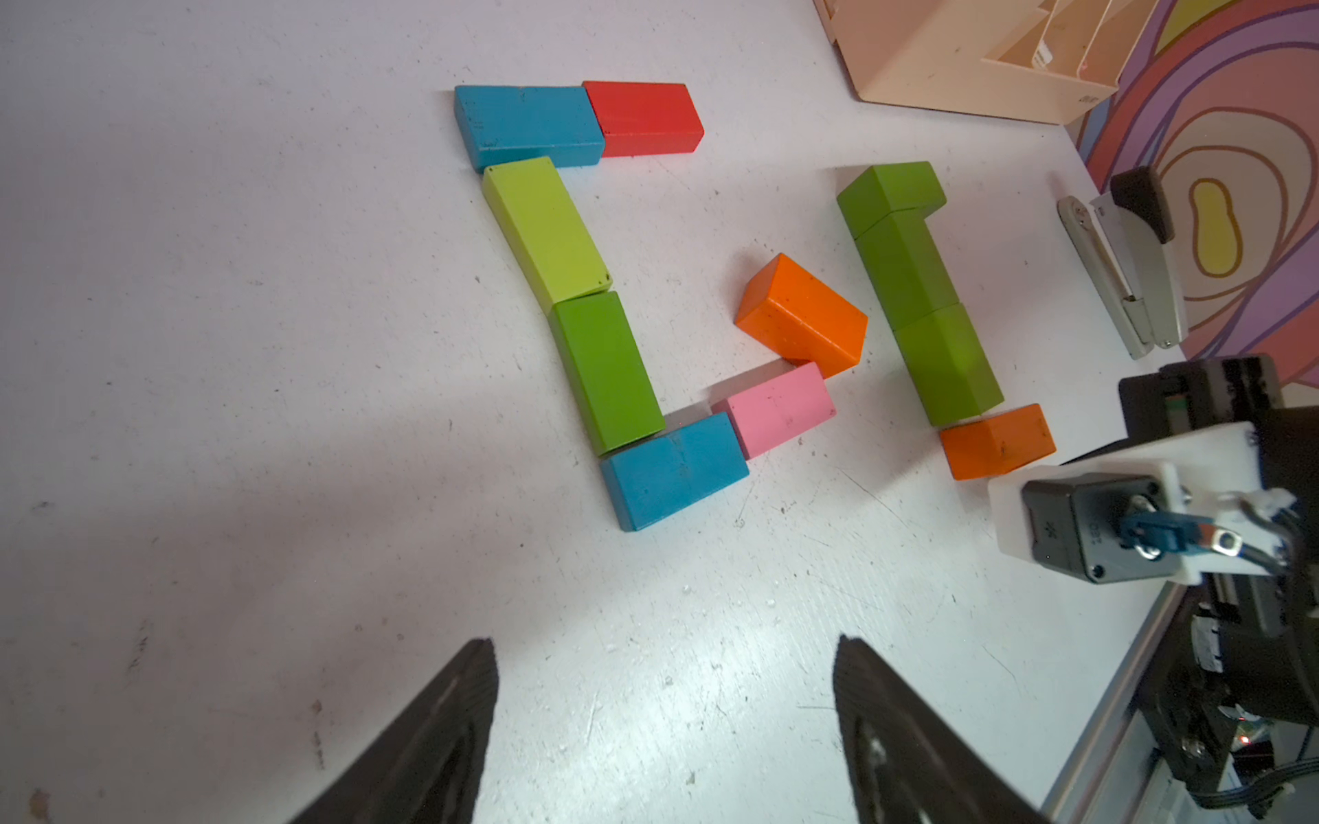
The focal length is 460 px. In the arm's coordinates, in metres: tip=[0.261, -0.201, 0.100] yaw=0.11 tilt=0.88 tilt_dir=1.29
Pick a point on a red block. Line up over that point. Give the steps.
Red block: pixel (641, 117)
Going straight down, the gripper lands at: (562, 624)
Error right in the image ≈ 0.021 m
Error up in the image ≈ 0.217 m
Image right, in the arm's axes = (cos(yaw), sin(yaw)) = (cos(0.11), sin(0.11)) = (0.994, 0.110)
Image up, in the arm's axes = (-sin(yaw), cos(yaw)) = (-0.110, 0.994)
Move = error right × image right + error up × image up = 0.021 × (0.994, 0.110) + 0.217 × (-0.110, 0.994) = (-0.003, 0.218) m
Target = tip + move = (0.261, -0.201) + (-0.003, 0.218) = (0.258, 0.017) m
Distance to move = √((-0.003)² + 0.218²) = 0.218 m
Lined up before moving (within 0.02 m)? 0.218 ≥ 0.02, so no
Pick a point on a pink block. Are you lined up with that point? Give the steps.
Pink block: pixel (778, 406)
Going straight down, the gripper lands at: (562, 624)
Error right in the image ≈ 0.093 m
Error up in the image ≈ 0.086 m
Image right, in the arm's axes = (cos(yaw), sin(yaw)) = (cos(0.11), sin(0.11)) = (0.994, 0.110)
Image up, in the arm's axes = (-sin(yaw), cos(yaw)) = (-0.110, 0.994)
Move = error right × image right + error up × image up = 0.093 × (0.994, 0.110) + 0.086 × (-0.110, 0.994) = (0.083, 0.096) m
Target = tip + move = (0.261, -0.201) + (0.083, 0.096) = (0.344, -0.105) m
Distance to move = √(0.083² + 0.096²) = 0.127 m
Lined up (within 0.02 m)? 0.127 ≥ 0.02, so no
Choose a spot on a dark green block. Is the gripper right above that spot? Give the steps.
Dark green block: pixel (606, 371)
Going straight down, the gripper lands at: (562, 624)
Error right in the image ≈ 0.009 m
Error up in the image ≈ 0.090 m
Image right, in the arm's axes = (cos(yaw), sin(yaw)) = (cos(0.11), sin(0.11)) = (0.994, 0.110)
Image up, in the arm's axes = (-sin(yaw), cos(yaw)) = (-0.110, 0.994)
Move = error right × image right + error up × image up = 0.009 × (0.994, 0.110) + 0.090 × (-0.110, 0.994) = (-0.001, 0.090) m
Target = tip + move = (0.261, -0.201) + (-0.001, 0.090) = (0.260, -0.111) m
Distance to move = √((-0.001)² + 0.090²) = 0.090 m
Lined up (within 0.02 m)? 0.090 ≥ 0.02, so no
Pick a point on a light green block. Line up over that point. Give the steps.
Light green block: pixel (546, 235)
Going straight down, the gripper lands at: (562, 624)
Error right in the image ≈ -0.021 m
Error up in the image ≈ 0.142 m
Image right, in the arm's axes = (cos(yaw), sin(yaw)) = (cos(0.11), sin(0.11)) = (0.994, 0.110)
Image up, in the arm's axes = (-sin(yaw), cos(yaw)) = (-0.110, 0.994)
Move = error right × image right + error up × image up = -0.021 × (0.994, 0.110) + 0.142 × (-0.110, 0.994) = (-0.036, 0.139) m
Target = tip + move = (0.261, -0.201) + (-0.036, 0.139) = (0.225, -0.062) m
Distance to move = √((-0.036)² + 0.139²) = 0.144 m
Lined up before moving (within 0.02 m)? 0.144 ≥ 0.02, so no
